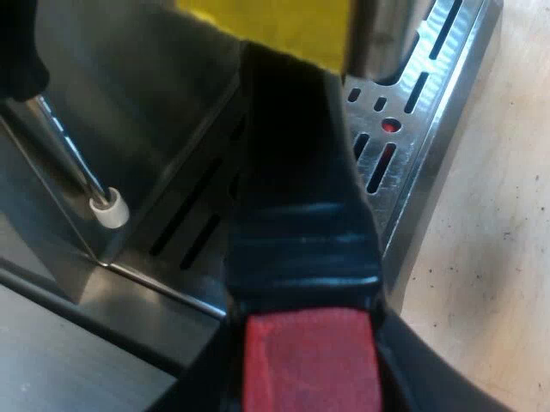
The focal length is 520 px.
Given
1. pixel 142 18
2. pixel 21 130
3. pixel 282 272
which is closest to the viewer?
pixel 282 272

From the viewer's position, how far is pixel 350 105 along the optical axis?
0.987ft

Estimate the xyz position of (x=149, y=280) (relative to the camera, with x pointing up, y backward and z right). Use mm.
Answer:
(-28, -238, -61)

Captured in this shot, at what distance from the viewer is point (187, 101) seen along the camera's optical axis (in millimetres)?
264

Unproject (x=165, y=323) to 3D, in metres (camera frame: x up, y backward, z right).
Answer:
(-0.046, -0.231, -0.052)

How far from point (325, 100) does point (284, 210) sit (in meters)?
0.03

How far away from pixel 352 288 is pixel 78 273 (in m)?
0.18

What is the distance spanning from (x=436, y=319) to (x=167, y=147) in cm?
17.4

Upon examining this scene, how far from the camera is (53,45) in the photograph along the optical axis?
16.5cm

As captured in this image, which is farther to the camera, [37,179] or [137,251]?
[137,251]

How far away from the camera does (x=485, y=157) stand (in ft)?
1.17

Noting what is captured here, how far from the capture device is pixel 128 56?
206 mm

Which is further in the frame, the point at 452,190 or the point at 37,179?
the point at 452,190

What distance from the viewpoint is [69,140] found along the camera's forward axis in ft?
0.59

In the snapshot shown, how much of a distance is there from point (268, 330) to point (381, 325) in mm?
28

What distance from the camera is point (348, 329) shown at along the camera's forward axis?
3.23 inches

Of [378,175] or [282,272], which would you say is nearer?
[282,272]

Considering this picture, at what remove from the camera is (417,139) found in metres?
0.29

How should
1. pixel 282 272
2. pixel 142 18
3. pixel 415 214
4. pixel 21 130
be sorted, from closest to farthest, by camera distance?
pixel 282 272 < pixel 21 130 < pixel 142 18 < pixel 415 214

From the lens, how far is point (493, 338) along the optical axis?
0.944 ft

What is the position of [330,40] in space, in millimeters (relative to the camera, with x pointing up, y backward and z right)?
(22, -63, 6)

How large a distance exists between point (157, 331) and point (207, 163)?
0.302 feet

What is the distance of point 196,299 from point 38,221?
0.240ft
